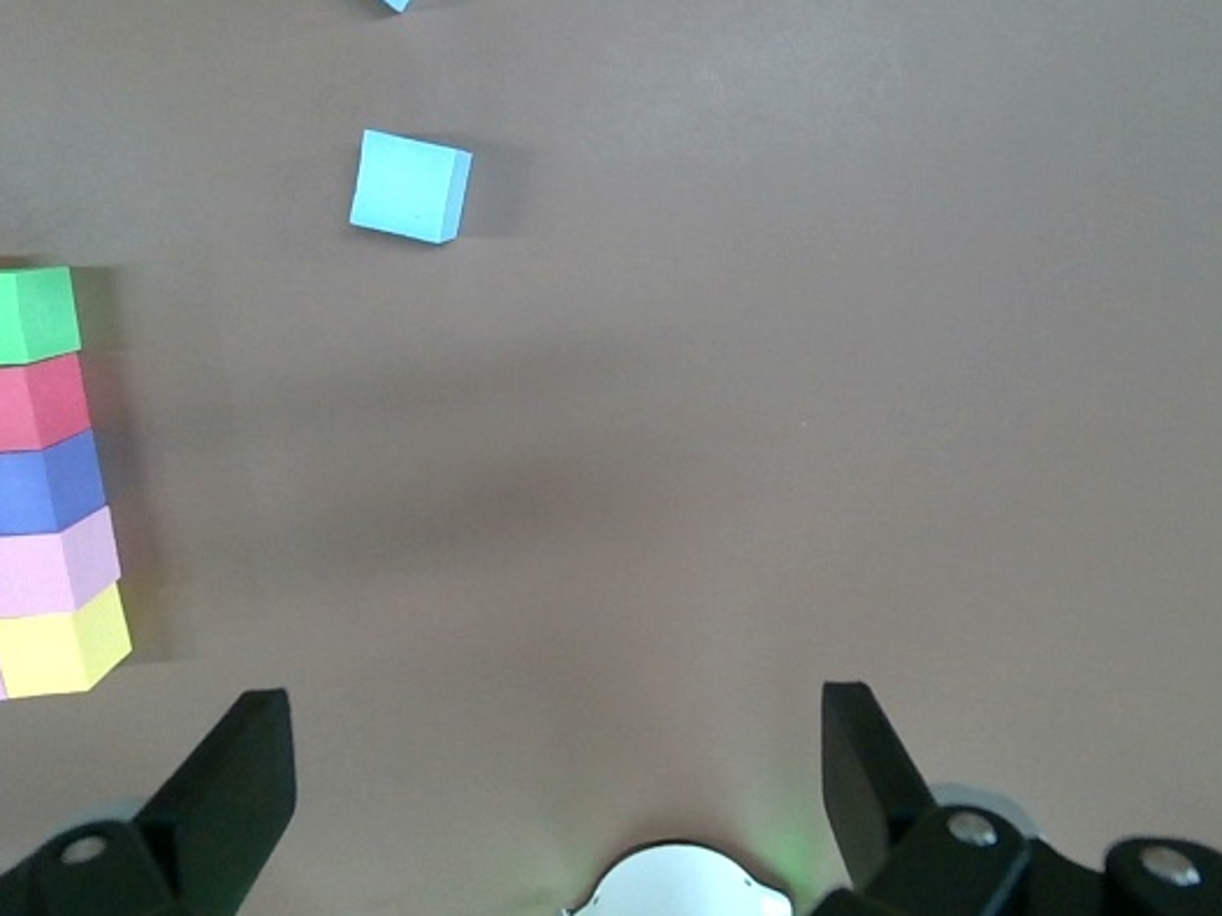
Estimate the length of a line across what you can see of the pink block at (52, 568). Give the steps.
Real span ≈ 5.7 cm
Edge pixels: (44, 534), (63, 611)
Apparent span = √((63 - 44)² + (611 - 534)²) = 79 px
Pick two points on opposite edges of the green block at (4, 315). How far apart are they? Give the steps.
Real span ≈ 6.2 cm
Edge pixels: (0, 272), (10, 365)
Apparent span = √((10 - 0)² + (365 - 272)²) = 94 px
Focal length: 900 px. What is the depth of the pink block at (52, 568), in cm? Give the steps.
Depth = focal length · real span / apparent span = 900 · 5.7 / 79 = 64.9 cm
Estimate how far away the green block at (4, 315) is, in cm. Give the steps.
Depth = focal length · real span / apparent span = 900 · 6.2 / 94 = 59.4 cm
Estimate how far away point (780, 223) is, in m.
0.633
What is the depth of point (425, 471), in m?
0.672
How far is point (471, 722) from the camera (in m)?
0.714
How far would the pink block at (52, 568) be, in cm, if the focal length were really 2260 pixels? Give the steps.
Depth = focal length · real span / apparent span = 2260 · 5.7 / 79 = 163.1 cm
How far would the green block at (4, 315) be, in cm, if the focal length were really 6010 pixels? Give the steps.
Depth = focal length · real span / apparent span = 6010 · 6.2 / 94 = 396.4 cm
